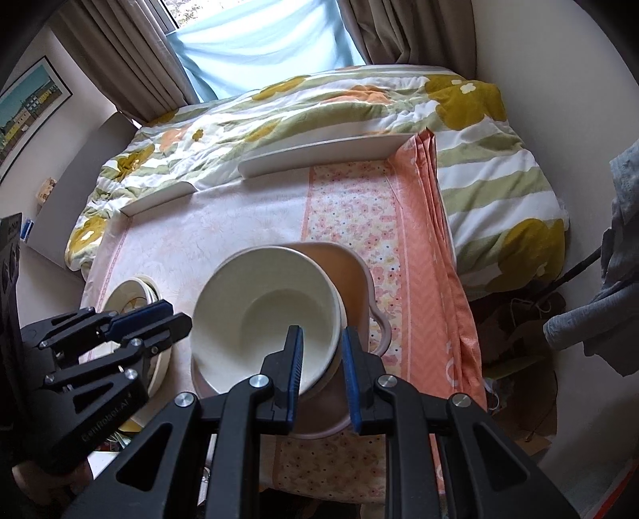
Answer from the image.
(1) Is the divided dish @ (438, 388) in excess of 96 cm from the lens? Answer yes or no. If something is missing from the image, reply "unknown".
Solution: unknown
(2) Check whether the distance from the camera to the point at (300, 143) is below 100 cm. Answer yes or no.
Solution: yes
(3) Check whether the camera can see a tan dish. Answer yes or no.
Solution: yes
(4) What's the camera depth reading for the point at (185, 367)? Give it in centimetres.
Solution: It's 24.1 cm away.
(5) Point to the flowered quilt, then give the depth in centimetres. If something is missing from the image, reply "unknown".
Solution: (319, 107), 57.8 cm
